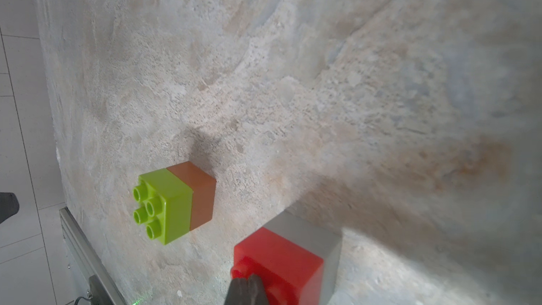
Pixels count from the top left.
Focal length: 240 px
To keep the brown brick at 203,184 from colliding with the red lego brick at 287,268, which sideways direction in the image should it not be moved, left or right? right
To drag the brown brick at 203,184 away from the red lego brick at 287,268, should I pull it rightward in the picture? no
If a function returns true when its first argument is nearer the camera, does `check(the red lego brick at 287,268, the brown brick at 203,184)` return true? yes
